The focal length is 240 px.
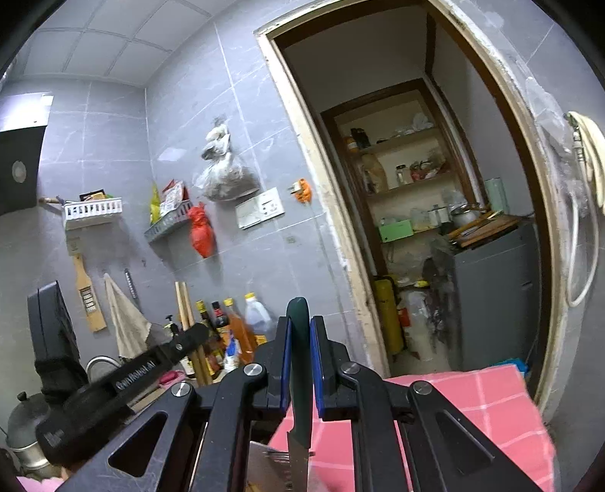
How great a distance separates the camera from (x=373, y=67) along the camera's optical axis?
150.1 cm

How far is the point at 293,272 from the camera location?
2.382 ft

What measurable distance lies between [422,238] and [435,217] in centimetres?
22.6

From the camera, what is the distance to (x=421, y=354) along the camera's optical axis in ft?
4.607

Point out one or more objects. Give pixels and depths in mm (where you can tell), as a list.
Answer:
- pink checked tabletop [475, 403]: 265 mm
- steel blade [298, 464]

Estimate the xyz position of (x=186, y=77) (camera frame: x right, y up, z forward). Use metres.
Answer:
(-0.528, 0.802, 0.784)

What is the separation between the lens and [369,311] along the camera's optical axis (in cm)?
66.9

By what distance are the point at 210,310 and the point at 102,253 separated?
518 mm

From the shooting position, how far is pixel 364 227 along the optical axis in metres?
1.781

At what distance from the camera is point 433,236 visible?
1.671 m

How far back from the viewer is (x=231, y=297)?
0.846 meters

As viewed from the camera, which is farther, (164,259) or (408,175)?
(408,175)

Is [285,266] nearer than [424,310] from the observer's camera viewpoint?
Yes

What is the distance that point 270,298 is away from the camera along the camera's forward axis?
2.546 ft

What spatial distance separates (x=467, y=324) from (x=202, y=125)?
1415mm

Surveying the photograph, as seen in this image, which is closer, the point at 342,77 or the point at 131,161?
the point at 131,161

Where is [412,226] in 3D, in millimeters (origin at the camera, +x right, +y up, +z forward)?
(860, 165, 1697)

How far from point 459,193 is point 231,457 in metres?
1.956
